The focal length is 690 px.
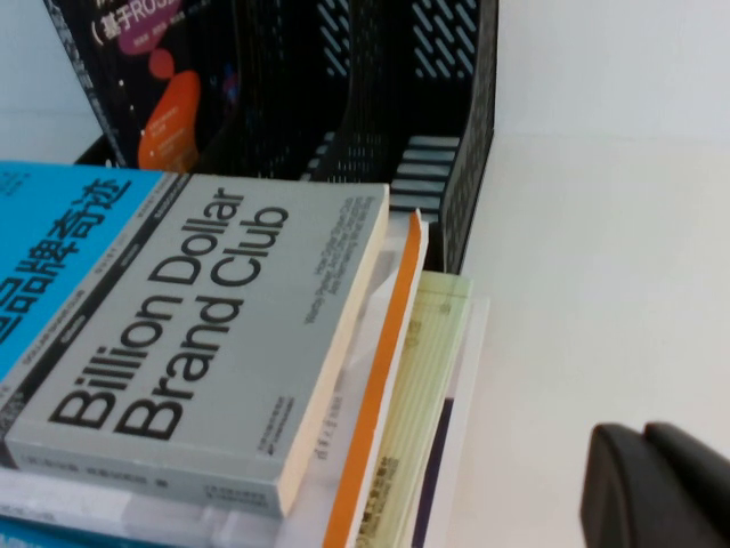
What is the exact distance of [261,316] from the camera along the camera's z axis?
11.47 inches

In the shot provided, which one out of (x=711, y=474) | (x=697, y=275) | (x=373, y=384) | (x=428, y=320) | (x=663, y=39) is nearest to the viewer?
(x=711, y=474)

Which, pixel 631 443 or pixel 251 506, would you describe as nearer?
pixel 631 443

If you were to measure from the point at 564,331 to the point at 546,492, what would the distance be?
0.12 m

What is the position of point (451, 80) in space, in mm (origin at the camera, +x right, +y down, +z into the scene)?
(75, -177, 587)

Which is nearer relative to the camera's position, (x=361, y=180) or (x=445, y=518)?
(x=445, y=518)

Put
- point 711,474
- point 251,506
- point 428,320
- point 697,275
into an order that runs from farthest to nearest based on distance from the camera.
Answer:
point 697,275 → point 428,320 → point 251,506 → point 711,474

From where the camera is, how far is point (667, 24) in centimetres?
52.6

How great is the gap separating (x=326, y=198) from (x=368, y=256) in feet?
0.14

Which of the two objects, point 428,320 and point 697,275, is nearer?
point 428,320

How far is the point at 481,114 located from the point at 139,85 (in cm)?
24.2

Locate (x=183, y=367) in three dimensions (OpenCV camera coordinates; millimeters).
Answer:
(-71, 31, 275)

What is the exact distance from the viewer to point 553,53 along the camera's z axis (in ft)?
1.84

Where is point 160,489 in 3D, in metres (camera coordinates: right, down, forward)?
(-0.073, 0.072, 0.251)

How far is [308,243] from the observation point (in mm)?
324

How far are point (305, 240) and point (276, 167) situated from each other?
238 millimetres

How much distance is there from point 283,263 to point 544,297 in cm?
21.8

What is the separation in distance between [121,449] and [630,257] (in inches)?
14.54

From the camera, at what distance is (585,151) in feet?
1.91

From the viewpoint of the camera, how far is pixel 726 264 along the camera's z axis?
0.47 metres

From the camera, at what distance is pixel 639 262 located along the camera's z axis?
0.48m

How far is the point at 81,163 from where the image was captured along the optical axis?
0.46 metres

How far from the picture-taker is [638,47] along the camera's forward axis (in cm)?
54.2
